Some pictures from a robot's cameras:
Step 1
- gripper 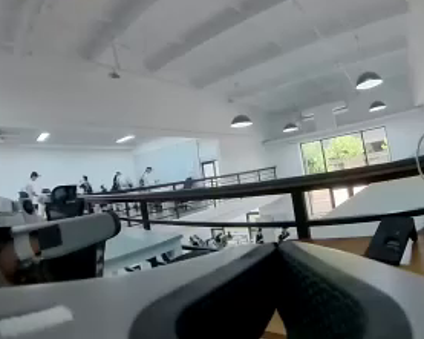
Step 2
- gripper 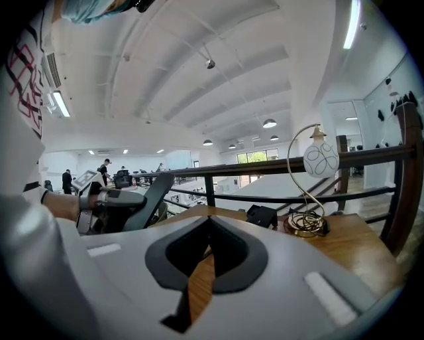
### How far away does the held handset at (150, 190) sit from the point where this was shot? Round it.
0.2 m

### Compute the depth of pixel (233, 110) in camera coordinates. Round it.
4.6 m

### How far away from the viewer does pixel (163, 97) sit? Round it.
3.3 m

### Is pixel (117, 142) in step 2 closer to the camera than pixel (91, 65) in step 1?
yes

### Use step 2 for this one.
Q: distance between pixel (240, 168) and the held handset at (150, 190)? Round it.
0.6 m

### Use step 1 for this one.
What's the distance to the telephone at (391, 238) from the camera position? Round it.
0.6 m

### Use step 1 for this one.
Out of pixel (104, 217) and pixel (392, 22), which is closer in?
pixel (104, 217)

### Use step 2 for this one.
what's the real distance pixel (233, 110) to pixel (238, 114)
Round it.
0.4 m

